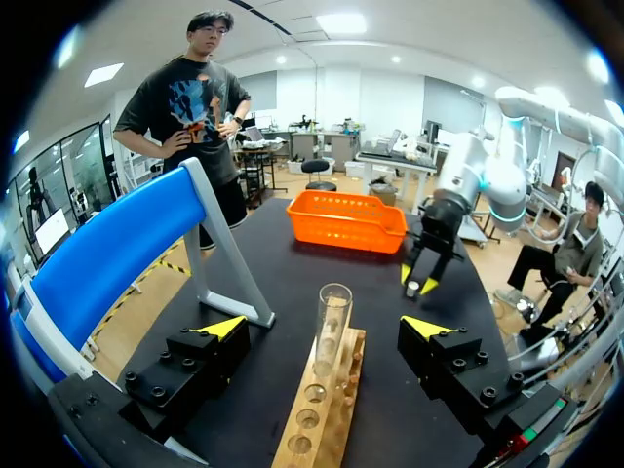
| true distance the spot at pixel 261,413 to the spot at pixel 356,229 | 16.1 in |
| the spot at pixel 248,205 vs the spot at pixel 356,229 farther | The spot at pixel 248,205 |
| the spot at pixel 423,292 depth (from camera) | 13.9 in |
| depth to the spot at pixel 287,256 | 19.0 in |
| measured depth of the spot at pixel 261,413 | 7.9 in |
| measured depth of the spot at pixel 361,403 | 8.6 in |
